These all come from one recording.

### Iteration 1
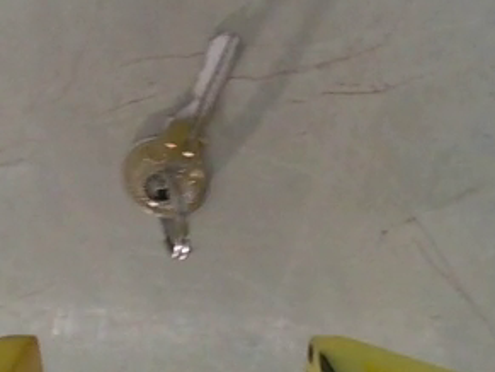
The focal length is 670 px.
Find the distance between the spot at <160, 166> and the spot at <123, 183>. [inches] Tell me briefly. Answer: approx 0.3 inches
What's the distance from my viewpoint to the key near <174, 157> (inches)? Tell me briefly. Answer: Around 4.6 inches.
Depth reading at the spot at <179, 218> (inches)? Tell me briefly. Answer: 4.8 inches.
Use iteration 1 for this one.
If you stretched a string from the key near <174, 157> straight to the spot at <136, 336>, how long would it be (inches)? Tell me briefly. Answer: Straight line: 1.5 inches.

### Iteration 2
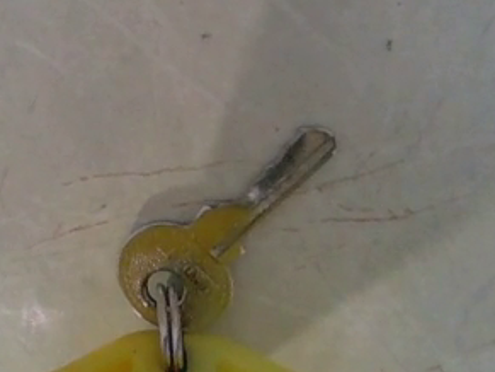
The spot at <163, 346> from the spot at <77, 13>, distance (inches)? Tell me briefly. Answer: It comes to 1.7 inches.

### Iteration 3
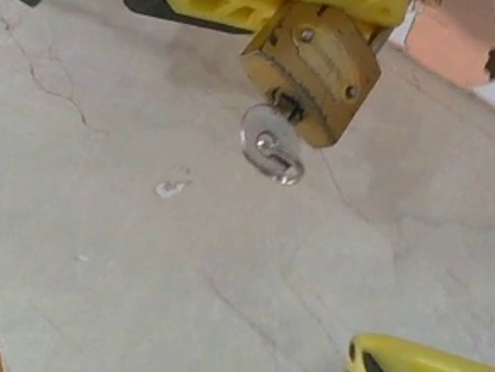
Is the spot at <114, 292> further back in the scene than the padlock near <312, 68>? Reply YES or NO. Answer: YES.
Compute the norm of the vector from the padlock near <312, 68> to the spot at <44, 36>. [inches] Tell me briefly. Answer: Looks like 4.8 inches.
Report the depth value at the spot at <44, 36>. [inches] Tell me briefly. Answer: It's about 9.2 inches away.

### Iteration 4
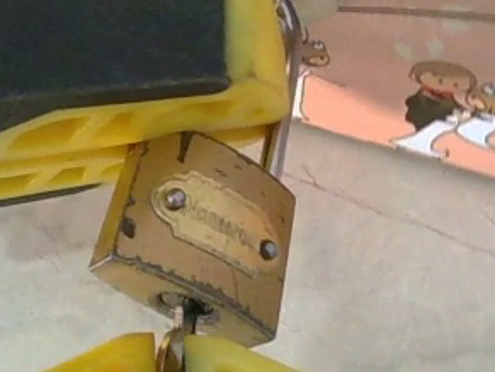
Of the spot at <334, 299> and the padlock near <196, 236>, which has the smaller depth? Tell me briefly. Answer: The padlock near <196, 236>, I think.
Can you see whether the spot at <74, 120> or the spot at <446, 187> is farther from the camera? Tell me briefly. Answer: The spot at <446, 187> is farther.
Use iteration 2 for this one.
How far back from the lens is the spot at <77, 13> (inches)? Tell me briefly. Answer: Approximately 3.0 inches.
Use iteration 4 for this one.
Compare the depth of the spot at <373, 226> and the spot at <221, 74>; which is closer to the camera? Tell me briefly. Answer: It's the spot at <221, 74>.
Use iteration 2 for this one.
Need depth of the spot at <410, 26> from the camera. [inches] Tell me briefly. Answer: 3.1 inches from the camera.
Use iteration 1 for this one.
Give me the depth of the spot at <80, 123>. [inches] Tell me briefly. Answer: 4.6 inches.
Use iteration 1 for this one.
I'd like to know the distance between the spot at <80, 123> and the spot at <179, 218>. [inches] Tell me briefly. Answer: It comes to 1.0 inches.
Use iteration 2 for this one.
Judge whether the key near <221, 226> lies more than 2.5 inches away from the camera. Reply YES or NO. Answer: YES.
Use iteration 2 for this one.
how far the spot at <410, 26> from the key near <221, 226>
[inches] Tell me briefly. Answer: It's about 1.3 inches.
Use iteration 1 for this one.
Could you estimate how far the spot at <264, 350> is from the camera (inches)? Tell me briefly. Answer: 5.1 inches.
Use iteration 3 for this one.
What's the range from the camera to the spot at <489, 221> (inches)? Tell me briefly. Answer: It's roughly 8.6 inches from the lens.
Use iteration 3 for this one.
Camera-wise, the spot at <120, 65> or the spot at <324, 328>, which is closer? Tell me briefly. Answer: I'd say the spot at <324, 328>.
